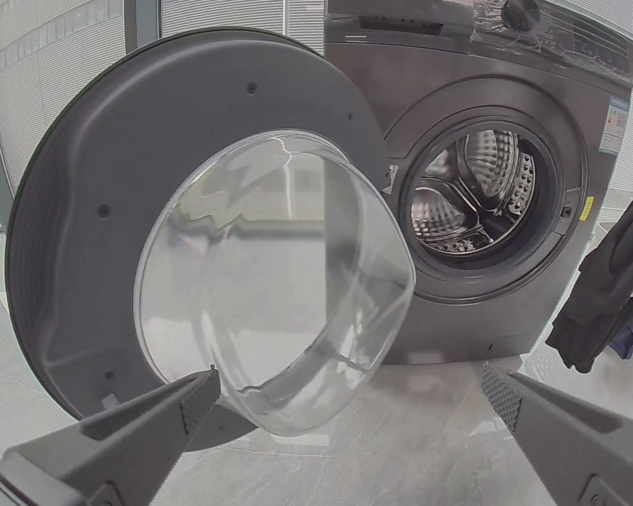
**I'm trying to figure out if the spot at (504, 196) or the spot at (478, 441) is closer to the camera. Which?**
the spot at (478, 441)

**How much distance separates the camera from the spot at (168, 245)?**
0.181 m

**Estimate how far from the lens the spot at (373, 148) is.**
0.330 m

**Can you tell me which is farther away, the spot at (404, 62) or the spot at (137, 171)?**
the spot at (404, 62)

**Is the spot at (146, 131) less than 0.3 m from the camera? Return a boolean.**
true

